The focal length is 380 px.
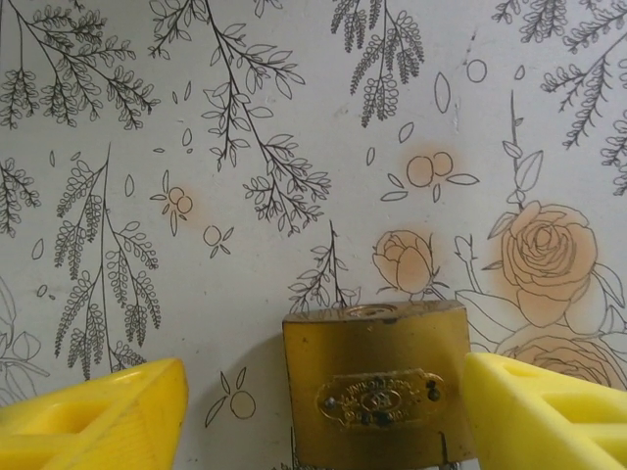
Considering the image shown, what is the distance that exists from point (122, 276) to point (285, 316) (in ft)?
0.175

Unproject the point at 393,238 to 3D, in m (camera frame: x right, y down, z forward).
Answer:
(0.022, 0.001, 0.110)

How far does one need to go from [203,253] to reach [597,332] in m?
0.115

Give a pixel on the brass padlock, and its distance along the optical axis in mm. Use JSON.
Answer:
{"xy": [372, 391], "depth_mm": 93}

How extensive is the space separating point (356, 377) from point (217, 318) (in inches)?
1.84

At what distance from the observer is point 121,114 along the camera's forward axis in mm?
118

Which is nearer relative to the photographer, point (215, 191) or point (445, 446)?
point (445, 446)

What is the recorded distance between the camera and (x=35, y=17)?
12.0cm

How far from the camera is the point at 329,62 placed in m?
0.111

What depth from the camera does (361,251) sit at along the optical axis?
0.365ft

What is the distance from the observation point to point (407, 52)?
0.109 metres

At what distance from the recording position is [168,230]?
117mm

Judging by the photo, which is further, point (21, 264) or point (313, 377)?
point (21, 264)

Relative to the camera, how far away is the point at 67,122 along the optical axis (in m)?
0.119

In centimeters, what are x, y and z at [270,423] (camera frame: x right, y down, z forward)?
(-1.4, 5.7, 11.5)

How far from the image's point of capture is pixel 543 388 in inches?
2.82

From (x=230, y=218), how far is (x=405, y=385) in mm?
67

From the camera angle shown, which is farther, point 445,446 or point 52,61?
point 52,61
